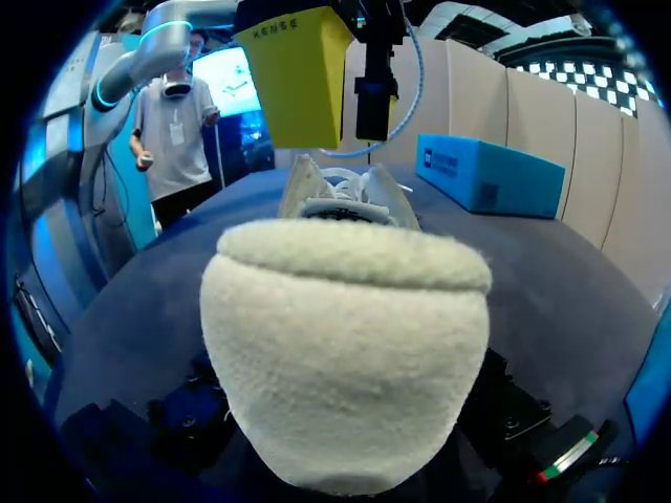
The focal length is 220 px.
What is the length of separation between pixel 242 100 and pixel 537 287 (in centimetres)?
202.3

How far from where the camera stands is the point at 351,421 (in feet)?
0.12

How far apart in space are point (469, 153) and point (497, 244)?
0.643 feet

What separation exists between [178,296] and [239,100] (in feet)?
6.06

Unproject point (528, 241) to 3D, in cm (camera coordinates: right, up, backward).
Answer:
(29.4, 2.7, -27.7)

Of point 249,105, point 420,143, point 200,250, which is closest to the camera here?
point 200,250

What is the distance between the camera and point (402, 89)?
1384mm

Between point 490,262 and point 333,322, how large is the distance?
26.2cm

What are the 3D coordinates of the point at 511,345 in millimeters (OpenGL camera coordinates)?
(127, -70, -131)

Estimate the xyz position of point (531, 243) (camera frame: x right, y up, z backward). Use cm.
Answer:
(29.3, 2.3, -27.1)

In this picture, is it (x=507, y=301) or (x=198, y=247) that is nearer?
(x=507, y=301)

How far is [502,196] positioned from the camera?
35.4 centimetres

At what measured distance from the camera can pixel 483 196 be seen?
356 mm

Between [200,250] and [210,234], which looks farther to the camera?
[210,234]

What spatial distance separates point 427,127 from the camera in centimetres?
150.5

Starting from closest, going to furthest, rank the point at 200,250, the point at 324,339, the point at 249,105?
the point at 324,339, the point at 200,250, the point at 249,105

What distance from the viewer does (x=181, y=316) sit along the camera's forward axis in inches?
6.35

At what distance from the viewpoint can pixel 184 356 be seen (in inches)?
4.95

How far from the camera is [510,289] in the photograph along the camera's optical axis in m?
0.19

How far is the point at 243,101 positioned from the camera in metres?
1.29

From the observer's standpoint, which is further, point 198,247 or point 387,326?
point 198,247

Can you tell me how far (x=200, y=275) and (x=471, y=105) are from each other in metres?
2.12

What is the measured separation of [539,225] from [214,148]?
2.01 metres
